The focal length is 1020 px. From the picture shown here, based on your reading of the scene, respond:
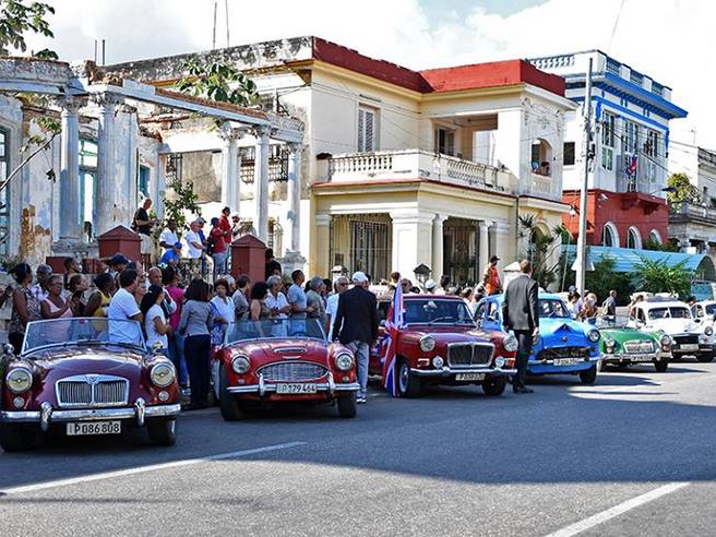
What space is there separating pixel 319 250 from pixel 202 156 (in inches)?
183

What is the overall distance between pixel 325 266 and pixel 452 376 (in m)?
17.4

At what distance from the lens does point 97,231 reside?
2045cm

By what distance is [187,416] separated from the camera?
1264 cm

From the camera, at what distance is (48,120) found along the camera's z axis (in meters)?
24.2

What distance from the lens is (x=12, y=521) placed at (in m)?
6.66

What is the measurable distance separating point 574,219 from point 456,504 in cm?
3452

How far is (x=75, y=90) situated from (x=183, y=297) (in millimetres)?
6916

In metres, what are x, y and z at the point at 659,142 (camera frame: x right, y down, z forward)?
(13.57, -5.67, 45.60)

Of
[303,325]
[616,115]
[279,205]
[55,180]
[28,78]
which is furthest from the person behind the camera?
[616,115]

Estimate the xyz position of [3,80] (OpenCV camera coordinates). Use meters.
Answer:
(-6.36, -3.39, 18.65)

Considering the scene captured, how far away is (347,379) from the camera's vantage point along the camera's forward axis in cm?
1207

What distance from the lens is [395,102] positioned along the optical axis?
33.8 m

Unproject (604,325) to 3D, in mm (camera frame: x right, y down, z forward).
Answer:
(5272, 1228, 21761)

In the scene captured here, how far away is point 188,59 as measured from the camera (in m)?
31.5

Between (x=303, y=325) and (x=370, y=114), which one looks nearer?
(x=303, y=325)

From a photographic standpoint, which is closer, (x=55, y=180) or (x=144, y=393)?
(x=144, y=393)

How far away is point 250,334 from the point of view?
41.6 ft

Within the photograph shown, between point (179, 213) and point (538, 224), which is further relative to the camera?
point (538, 224)

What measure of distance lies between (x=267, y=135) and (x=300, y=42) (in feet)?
21.0

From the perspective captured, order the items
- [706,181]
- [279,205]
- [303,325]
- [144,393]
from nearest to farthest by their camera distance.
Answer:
[144,393]
[303,325]
[279,205]
[706,181]

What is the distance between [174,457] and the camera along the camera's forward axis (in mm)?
9222

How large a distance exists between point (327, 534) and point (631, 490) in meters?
2.63
